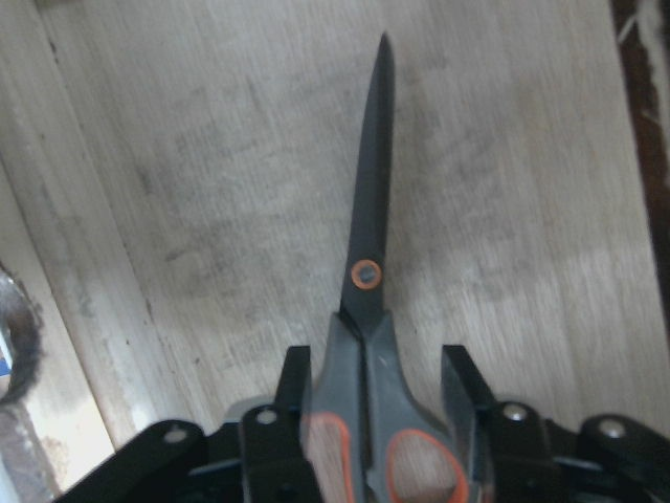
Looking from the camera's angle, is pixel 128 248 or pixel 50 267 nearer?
pixel 50 267

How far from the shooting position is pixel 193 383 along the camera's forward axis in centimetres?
19.1

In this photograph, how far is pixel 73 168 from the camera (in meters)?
0.165

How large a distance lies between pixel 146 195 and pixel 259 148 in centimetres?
4.6

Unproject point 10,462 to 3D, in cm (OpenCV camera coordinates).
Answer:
(-8.5, 5.4, 12.3)

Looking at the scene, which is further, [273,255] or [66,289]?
[273,255]

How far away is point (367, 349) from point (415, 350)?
23 mm

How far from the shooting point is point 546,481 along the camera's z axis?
0.083 meters

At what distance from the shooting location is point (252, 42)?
17.6cm

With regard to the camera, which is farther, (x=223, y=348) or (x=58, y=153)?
(x=223, y=348)

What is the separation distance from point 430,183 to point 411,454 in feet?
0.354

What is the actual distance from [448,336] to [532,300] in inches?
1.39

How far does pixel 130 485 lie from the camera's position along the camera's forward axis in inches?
3.36

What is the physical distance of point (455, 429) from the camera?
12.5cm

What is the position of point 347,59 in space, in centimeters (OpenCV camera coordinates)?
(0.1, -6.9, 17.7)

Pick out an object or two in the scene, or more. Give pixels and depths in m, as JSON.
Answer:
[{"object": "scissors", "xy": [373, 210], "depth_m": 0.164}]

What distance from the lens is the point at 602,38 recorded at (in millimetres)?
178

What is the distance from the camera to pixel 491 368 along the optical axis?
19.4cm
